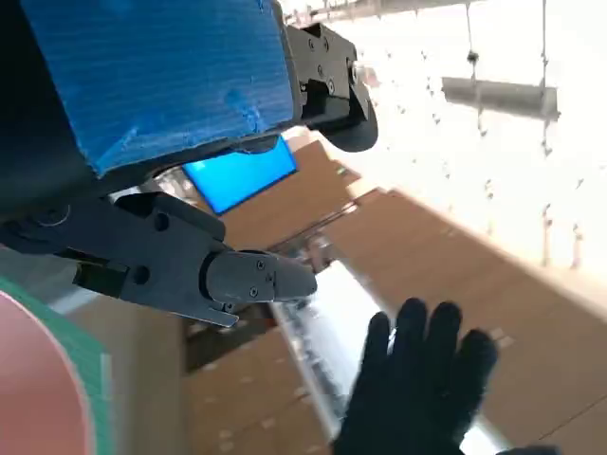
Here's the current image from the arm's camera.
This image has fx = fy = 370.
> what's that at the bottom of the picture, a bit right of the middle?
it's a hand in a black glove.
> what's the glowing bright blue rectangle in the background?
it looks like a lit-up screen.
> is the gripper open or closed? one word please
open
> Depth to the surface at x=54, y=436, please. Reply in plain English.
The depth of the surface at x=54, y=436 is 27.5 centimetres.
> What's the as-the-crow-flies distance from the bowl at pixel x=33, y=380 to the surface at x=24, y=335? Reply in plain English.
The straight-line distance between the bowl at pixel x=33, y=380 and the surface at x=24, y=335 is 3.6 centimetres.
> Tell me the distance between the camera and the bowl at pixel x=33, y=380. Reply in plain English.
From the look of it, the bowl at pixel x=33, y=380 is 28.8 centimetres from the camera.
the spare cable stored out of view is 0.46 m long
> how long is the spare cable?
0.46 m
